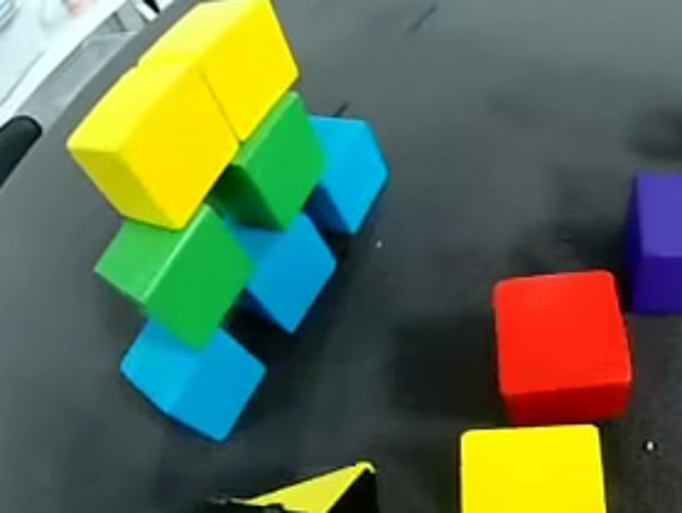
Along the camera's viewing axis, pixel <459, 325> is 0.15 m out.
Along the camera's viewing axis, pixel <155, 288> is 0.13 m out.
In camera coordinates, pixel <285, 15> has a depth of 0.33 m.
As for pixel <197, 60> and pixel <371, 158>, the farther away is pixel <371, 158>.
